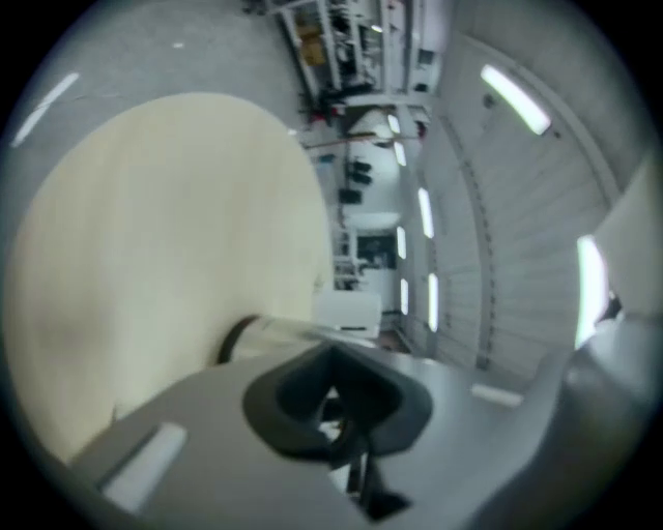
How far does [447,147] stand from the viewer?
2.21 meters

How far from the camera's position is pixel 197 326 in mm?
139

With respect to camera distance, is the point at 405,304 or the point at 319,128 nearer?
the point at 319,128

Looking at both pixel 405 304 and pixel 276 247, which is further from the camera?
pixel 405 304

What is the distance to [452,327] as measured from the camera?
8.274ft

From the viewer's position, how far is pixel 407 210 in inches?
178.42

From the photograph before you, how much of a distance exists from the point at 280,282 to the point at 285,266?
0.143ft

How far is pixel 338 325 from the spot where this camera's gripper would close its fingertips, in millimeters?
486

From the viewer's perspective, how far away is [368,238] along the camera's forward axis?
559.0 centimetres

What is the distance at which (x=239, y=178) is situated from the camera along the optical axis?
0.20 m

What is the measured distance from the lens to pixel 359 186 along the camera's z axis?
4723mm

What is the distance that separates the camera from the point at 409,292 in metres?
4.90

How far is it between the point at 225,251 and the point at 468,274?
10.202 feet

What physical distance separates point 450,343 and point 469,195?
2769 mm

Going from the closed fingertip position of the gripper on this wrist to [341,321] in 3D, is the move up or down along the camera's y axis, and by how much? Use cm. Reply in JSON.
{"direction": "down", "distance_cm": 15.4}

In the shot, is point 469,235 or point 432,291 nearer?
point 469,235

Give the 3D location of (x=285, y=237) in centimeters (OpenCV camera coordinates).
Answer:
(-11.6, -6.5, 36.2)

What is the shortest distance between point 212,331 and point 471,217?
297.9 cm

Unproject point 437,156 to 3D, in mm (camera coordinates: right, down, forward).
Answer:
(2302, -2388, 2653)

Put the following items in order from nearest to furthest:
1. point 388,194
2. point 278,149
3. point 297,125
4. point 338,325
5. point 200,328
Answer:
point 200,328
point 278,149
point 338,325
point 297,125
point 388,194

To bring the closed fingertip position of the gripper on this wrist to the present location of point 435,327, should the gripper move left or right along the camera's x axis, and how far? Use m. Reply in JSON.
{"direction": "right", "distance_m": 2.016}

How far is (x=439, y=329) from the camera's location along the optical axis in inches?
117.81

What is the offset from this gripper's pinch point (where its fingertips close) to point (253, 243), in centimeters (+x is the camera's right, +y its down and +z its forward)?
(-14.5, -8.9, 13.8)

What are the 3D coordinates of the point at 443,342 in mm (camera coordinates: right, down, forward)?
(2386, 1687, 2749)

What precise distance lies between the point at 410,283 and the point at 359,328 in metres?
5.00

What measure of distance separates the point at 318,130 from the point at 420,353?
18.723 ft

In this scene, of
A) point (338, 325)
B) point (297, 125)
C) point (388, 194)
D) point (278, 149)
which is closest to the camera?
point (278, 149)
